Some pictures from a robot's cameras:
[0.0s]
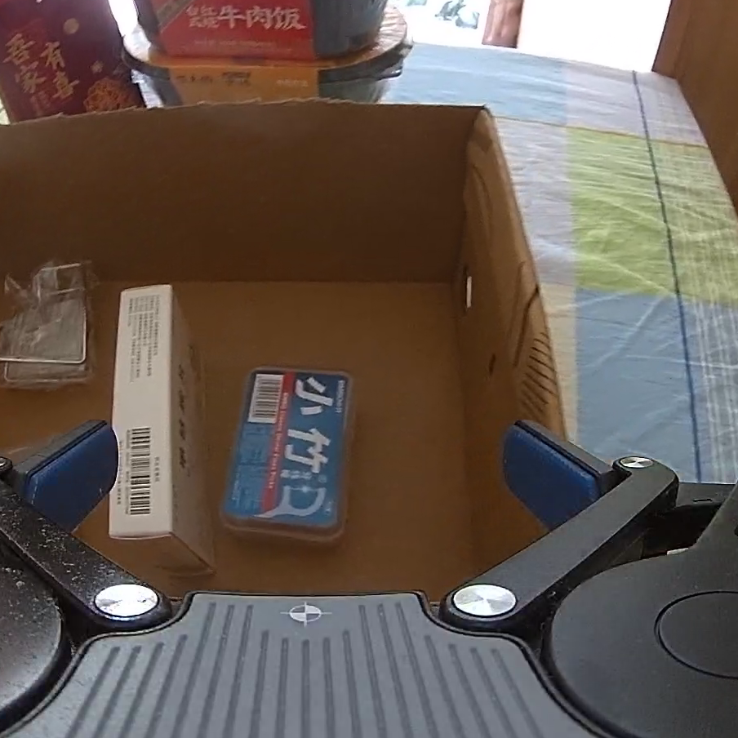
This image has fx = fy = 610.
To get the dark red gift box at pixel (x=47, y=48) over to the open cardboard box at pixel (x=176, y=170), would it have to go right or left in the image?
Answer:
Right
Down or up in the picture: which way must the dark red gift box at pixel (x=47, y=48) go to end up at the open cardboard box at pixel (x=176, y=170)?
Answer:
Down
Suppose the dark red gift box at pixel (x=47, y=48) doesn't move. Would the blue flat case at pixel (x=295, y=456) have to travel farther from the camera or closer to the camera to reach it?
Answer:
Farther
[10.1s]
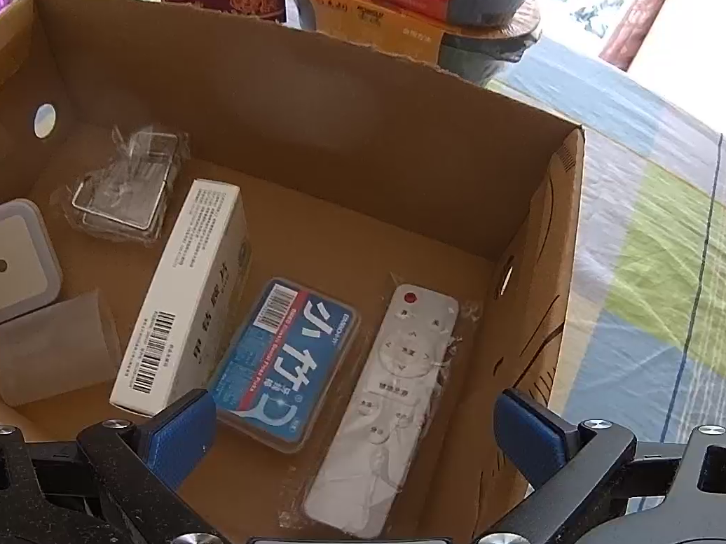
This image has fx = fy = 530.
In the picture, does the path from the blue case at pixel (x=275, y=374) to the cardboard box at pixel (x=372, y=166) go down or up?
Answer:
Up
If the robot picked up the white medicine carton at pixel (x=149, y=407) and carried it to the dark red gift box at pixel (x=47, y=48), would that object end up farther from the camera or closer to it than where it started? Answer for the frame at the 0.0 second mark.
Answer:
Farther
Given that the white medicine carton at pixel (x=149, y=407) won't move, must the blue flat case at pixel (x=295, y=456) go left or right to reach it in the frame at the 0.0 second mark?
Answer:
Left
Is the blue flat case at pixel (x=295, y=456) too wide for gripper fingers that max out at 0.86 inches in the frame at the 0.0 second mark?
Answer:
Yes
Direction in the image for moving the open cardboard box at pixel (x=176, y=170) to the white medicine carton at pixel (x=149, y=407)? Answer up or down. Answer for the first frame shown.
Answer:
Down
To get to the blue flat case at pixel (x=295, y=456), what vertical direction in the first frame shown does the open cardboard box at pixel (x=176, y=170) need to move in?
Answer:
Down
